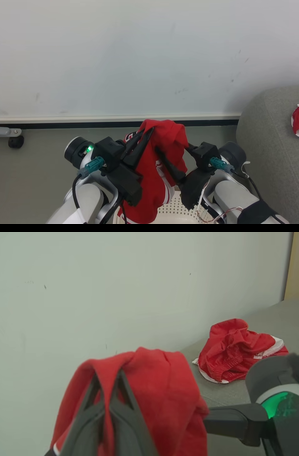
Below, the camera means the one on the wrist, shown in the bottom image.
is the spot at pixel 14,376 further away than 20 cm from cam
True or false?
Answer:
true
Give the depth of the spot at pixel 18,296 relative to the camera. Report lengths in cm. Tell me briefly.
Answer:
The spot at pixel 18,296 is at a depth of 50.8 cm.
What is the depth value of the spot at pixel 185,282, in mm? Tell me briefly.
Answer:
The spot at pixel 185,282 is at a depth of 906 mm.
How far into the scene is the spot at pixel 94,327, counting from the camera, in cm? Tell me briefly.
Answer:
From the lens, the spot at pixel 94,327 is about 67.3 cm away.
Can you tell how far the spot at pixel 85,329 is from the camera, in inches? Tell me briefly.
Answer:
Measured from the camera, the spot at pixel 85,329 is 25.7 in away.
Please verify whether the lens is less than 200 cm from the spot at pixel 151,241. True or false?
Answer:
true
